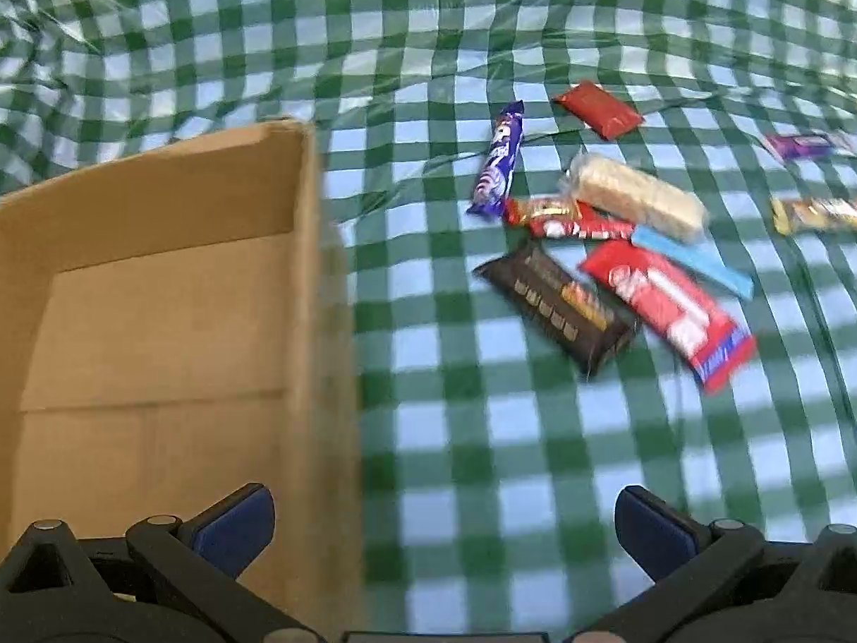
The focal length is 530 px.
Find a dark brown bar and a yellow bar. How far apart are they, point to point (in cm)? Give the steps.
Dark brown bar: at (558, 308), depth ≈ 34.6 cm
Yellow bar: at (830, 216), depth ≈ 36.2 cm
Gap in the image plane ≈ 28.2 cm
Depth gap = 36.2 - 34.6 = 1.6 cm
Straight-line distance = √(gap in the image plane² + depth gap²) = √(28.2² + 1.6²) = 28.2 cm
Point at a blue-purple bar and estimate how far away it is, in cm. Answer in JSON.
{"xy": [500, 163], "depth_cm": 38.8}
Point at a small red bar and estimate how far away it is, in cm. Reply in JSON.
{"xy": [569, 223], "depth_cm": 38.3}
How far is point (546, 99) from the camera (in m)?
0.46
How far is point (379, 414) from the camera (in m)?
0.33
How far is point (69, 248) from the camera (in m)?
0.34
